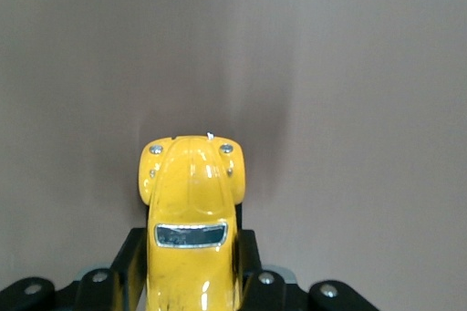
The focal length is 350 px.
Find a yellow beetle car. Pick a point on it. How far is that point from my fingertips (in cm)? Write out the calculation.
Where the fingertips would meet: pixel (194, 249), depth ≈ 16.4 cm
Yellow beetle car: pixel (191, 176), depth ≈ 14.8 cm
Forward = object depth - fingertip depth = 14.8 - 16.4 = -1.6 cm
Right of the fingertips ≈ 0.0 cm
Down from the fingertips ≈ -3.6 cm
Straight-line distance = sqrt(forward^2 + right^2 + down^2) = sqrt((-1.6)^2 + 0.0^2 + (-3.6)^2) = 3.9 cm
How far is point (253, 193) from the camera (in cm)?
17.4
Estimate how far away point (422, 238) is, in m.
0.178
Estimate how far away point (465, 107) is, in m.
0.172
